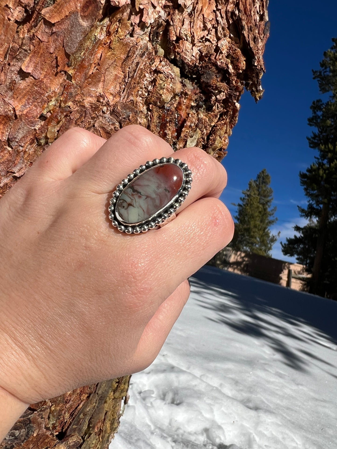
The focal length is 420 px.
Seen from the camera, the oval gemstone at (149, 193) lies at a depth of 6.4 inches.
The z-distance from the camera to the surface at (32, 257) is 6.1 inches.
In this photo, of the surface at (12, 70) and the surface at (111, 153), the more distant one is the surface at (12, 70).
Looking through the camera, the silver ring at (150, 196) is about 6.4 inches away.
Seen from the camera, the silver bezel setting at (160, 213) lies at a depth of 6.3 inches.
